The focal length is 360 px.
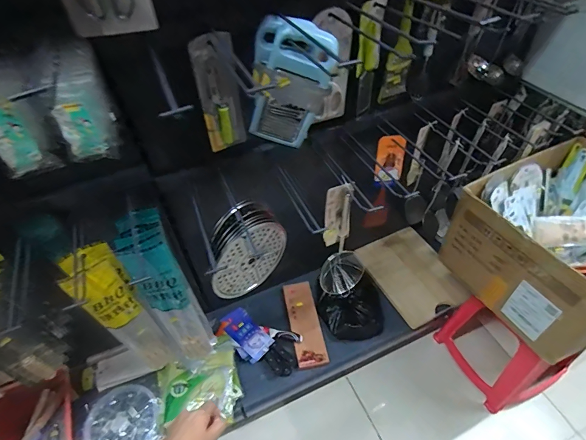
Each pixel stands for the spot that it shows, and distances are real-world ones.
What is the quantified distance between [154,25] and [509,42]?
102.5 centimetres

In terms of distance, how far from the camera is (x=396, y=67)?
0.93m

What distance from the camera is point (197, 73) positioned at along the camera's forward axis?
729mm

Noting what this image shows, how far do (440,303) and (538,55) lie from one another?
885 mm

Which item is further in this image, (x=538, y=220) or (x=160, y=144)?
(x=538, y=220)

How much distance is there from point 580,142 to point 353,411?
3.770ft

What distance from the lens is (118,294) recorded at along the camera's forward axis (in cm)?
78.1

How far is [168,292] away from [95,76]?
0.46 metres

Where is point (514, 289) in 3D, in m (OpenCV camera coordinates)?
(0.561, 0.177, 0.921)

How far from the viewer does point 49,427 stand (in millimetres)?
1107

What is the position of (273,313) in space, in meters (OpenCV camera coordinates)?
(-0.075, 0.354, 1.371)

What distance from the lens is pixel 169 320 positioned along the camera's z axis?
0.89 m

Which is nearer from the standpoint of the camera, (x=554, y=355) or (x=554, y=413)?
(x=554, y=355)

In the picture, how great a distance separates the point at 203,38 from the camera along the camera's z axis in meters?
0.68

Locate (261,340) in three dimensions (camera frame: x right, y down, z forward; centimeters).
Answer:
(-11.1, 42.5, 127.9)

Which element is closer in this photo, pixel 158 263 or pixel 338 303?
pixel 158 263

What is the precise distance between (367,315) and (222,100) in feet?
2.96

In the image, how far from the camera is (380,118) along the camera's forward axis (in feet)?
3.42

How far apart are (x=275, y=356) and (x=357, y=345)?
0.29 meters

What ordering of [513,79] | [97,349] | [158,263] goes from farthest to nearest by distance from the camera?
[97,349] → [513,79] → [158,263]

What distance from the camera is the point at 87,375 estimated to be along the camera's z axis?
1.22 m

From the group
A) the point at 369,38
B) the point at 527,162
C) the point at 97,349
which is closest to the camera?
the point at 369,38

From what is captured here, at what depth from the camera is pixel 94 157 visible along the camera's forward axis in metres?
0.61
